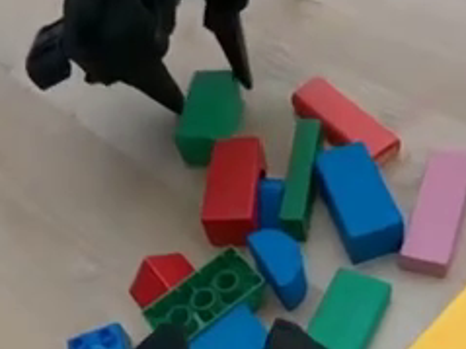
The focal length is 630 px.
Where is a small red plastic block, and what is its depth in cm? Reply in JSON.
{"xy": [238, 162], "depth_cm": 37.8}
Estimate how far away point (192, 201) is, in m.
0.411
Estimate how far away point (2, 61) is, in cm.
55.3
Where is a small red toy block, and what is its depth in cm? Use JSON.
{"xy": [164, 270], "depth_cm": 36.8}
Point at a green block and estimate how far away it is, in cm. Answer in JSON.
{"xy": [351, 309], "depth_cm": 32.7}
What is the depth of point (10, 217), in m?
0.449
